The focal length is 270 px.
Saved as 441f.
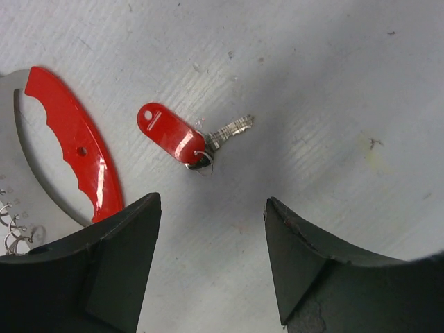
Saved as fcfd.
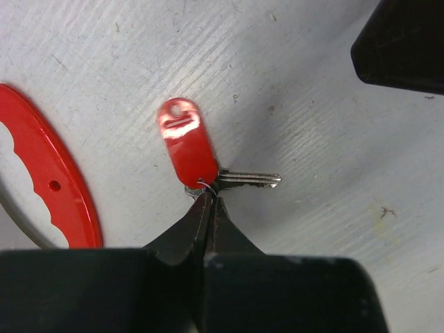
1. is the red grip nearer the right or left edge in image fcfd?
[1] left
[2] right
[1]
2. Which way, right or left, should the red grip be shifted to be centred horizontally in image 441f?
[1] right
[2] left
[1]
